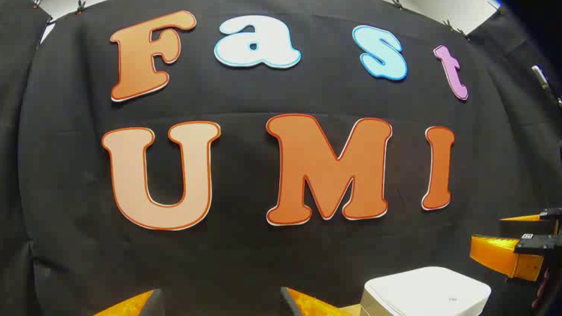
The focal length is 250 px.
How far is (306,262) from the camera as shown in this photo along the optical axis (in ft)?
1.75

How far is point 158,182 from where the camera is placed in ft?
1.56

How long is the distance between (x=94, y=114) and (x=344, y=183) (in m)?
0.64

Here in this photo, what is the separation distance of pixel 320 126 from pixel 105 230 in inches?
22.95

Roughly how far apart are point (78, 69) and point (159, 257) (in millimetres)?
618

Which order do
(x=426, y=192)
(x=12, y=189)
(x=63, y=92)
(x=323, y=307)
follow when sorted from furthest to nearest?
(x=426, y=192) → (x=63, y=92) → (x=12, y=189) → (x=323, y=307)

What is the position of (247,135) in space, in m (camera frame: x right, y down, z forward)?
(-0.071, -0.056, 0.523)

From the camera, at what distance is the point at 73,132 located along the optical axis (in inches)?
16.89

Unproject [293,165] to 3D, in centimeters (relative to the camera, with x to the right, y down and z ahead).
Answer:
(2.7, 1.7, 53.1)

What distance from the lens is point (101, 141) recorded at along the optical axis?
45.8 cm

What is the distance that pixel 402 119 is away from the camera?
1.936ft

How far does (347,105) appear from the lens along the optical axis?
0.57 metres

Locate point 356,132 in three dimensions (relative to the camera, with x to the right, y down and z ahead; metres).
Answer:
(0.185, -0.072, 0.568)

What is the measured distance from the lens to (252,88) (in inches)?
20.88

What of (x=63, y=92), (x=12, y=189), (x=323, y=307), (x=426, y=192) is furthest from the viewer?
(x=426, y=192)

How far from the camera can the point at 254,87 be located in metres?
0.53

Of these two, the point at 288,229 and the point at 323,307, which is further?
the point at 288,229

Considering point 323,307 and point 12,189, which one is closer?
point 323,307

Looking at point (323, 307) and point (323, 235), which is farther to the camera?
point (323, 235)

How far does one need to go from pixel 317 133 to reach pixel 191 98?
0.30 metres

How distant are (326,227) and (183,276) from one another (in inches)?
14.56

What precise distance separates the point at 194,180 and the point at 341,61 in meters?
0.51

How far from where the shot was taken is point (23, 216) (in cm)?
31.9
